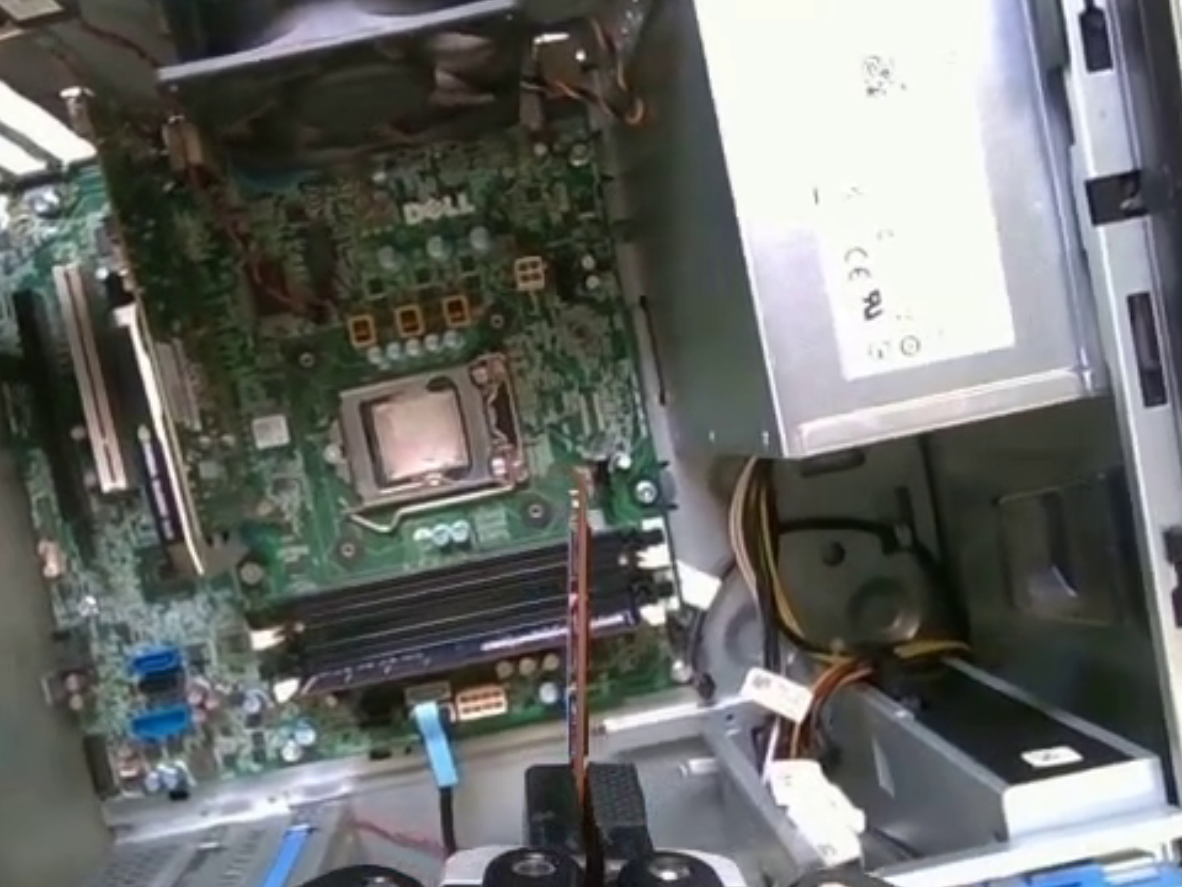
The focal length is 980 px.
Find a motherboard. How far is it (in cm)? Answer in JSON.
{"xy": [316, 400], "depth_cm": 37.8}
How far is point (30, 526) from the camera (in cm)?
38.1
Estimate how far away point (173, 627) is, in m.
0.383
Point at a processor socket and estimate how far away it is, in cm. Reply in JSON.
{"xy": [427, 437], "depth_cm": 37.3}
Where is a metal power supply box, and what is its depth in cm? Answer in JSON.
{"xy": [848, 171], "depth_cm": 23.1}
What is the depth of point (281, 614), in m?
0.370
